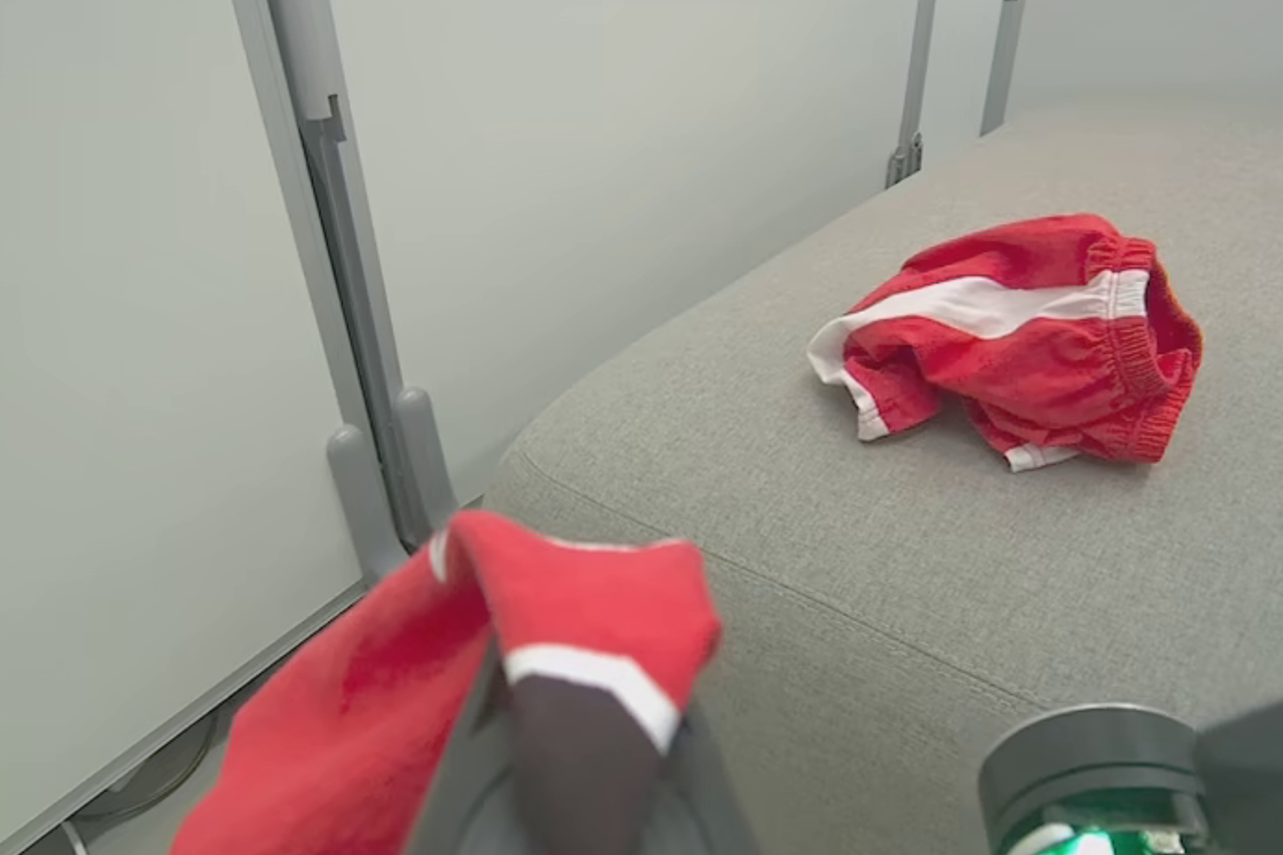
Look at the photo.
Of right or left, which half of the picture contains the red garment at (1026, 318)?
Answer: Right.
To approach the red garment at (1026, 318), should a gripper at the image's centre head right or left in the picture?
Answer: Right.
